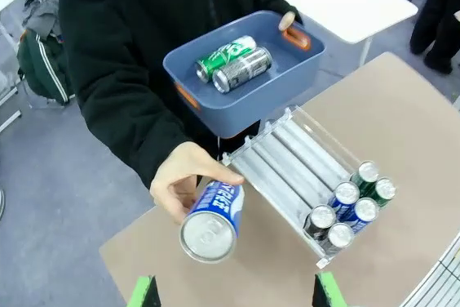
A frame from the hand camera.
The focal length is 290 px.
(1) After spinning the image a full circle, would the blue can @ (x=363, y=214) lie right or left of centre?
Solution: right
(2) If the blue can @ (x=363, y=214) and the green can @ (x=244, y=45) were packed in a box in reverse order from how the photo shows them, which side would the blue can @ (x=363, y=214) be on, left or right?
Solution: left
